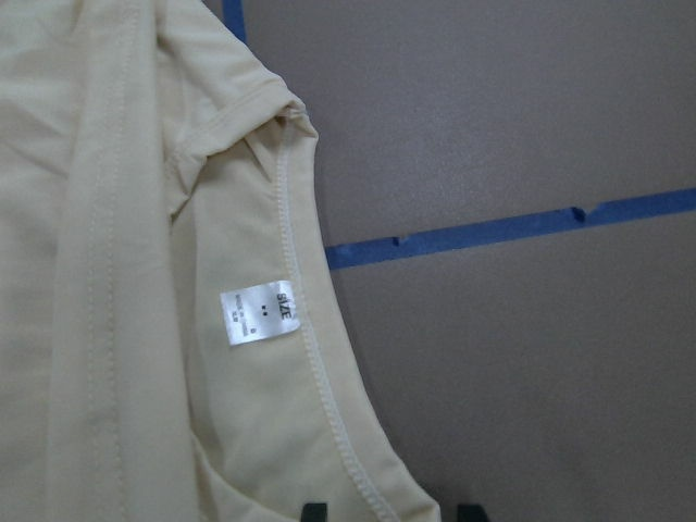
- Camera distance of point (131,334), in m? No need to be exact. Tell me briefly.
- In camera coordinates, point (131,334) has a depth of 0.18m.
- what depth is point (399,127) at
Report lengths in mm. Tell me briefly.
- From where the picture was taken, point (399,127) is about 225mm away.
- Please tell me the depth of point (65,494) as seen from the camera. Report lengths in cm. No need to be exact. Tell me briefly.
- In camera coordinates, point (65,494) has a depth of 16cm.
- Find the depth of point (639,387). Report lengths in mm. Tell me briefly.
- Looking through the camera, point (639,387) is about 177mm away.
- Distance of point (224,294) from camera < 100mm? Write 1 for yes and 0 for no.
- 0
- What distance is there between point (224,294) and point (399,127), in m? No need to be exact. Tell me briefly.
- In the real scene, point (224,294) and point (399,127) are separated by 0.11m, point to point.
